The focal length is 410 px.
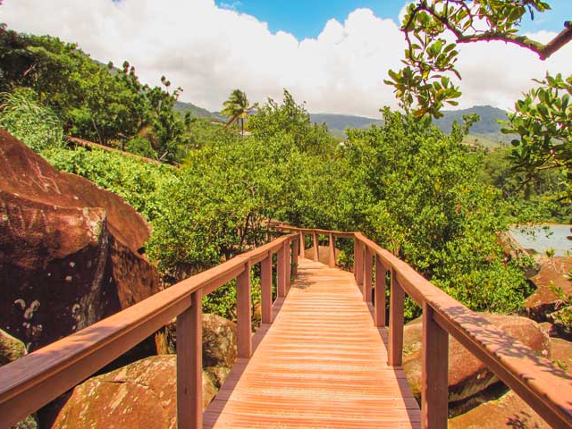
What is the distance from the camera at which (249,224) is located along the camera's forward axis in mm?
10132

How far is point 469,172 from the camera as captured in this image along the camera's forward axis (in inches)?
415

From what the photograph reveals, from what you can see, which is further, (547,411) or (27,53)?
(27,53)

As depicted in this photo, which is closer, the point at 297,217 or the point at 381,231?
the point at 381,231

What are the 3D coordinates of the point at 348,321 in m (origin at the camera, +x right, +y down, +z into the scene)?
(0.87, 1.49, 5.65)

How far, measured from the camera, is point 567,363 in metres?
6.55

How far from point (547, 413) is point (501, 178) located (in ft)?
242

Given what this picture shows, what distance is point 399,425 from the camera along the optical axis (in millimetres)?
2756

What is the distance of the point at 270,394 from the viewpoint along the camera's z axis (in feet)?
10.7

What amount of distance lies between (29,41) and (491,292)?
32.2m

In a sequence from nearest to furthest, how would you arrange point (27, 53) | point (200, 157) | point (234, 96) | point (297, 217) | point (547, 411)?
point (547, 411) < point (200, 157) < point (297, 217) < point (27, 53) < point (234, 96)

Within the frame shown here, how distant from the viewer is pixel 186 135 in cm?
4672

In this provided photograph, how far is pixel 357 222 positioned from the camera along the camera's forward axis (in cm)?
1173

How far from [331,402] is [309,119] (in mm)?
26926

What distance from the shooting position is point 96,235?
5.27 meters

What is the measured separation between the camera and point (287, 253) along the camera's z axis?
7.69 metres

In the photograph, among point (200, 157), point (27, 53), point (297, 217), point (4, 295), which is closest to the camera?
point (4, 295)

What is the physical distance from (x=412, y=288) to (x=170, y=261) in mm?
7590

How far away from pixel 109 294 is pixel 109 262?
1.53 feet

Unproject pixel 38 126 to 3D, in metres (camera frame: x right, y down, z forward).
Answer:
(-8.76, -3.13, 14.73)

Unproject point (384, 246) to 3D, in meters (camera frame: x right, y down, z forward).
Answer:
(2.48, 0.80, 10.15)

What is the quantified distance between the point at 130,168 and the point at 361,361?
38.9 feet

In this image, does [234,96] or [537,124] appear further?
[234,96]
